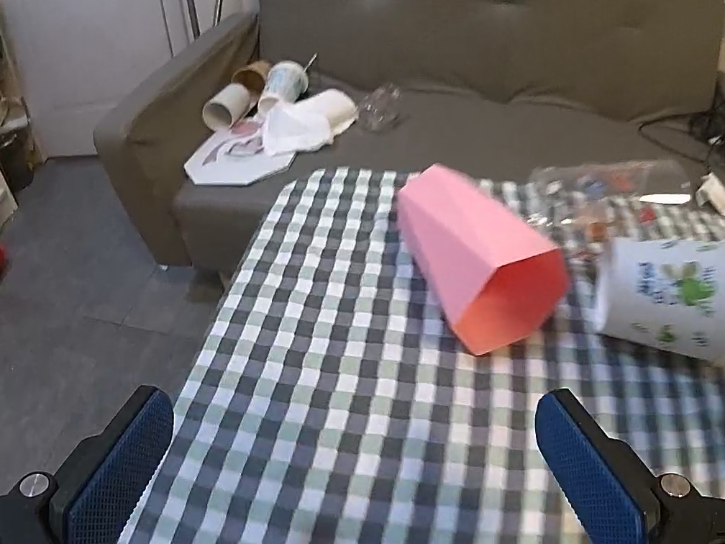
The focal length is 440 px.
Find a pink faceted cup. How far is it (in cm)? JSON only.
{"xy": [477, 263], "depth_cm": 18.9}
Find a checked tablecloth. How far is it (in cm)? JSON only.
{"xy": [342, 463], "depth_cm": 18.0}
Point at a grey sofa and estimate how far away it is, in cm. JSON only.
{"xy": [484, 17], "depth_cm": 85.2}
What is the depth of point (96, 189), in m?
1.316
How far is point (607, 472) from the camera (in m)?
0.070
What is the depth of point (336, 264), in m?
0.272
